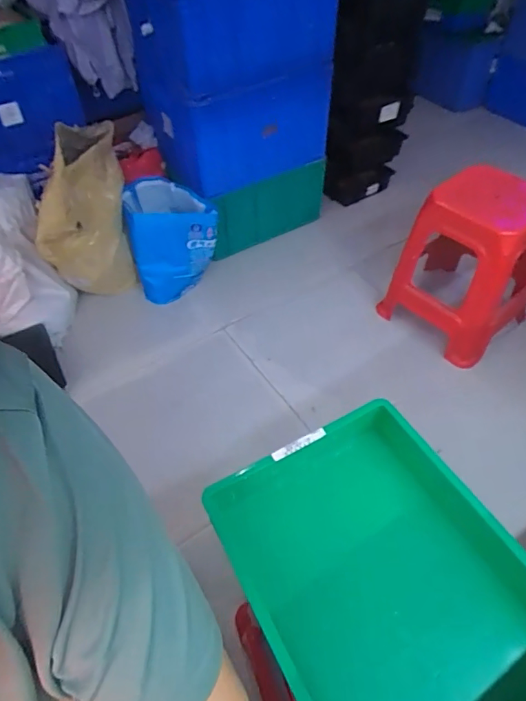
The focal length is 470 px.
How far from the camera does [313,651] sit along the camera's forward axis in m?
0.648

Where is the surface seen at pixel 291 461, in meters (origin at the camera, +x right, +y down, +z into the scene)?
(0.050, 0.195, 0.821)

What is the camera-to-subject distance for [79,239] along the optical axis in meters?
1.399

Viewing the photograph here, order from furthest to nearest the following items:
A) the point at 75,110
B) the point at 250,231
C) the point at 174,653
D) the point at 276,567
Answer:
1. the point at 250,231
2. the point at 75,110
3. the point at 276,567
4. the point at 174,653

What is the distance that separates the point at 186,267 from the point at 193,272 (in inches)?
1.15

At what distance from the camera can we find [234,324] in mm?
1617

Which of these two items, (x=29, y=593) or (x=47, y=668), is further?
(x=47, y=668)

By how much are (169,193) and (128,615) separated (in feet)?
4.974

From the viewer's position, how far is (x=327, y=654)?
64.4 cm

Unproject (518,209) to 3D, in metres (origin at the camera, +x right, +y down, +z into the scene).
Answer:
(0.691, -0.382, 1.270)

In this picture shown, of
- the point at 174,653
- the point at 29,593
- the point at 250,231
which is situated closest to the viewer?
the point at 29,593

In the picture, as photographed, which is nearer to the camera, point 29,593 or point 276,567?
point 29,593

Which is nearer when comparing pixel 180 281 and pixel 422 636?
pixel 422 636

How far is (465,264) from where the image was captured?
1714 mm

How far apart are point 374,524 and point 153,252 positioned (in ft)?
3.872

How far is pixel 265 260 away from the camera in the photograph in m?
1.825

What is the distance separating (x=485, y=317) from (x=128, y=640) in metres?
1.395

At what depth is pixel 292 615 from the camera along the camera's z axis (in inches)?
26.96

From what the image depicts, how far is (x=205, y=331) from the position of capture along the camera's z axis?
1599 millimetres

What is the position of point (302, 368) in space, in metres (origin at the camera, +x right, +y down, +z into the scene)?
(0.128, 0.059, 1.514)

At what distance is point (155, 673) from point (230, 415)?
1.165 metres

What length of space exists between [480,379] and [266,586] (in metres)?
1.061

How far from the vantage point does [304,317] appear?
1636 millimetres
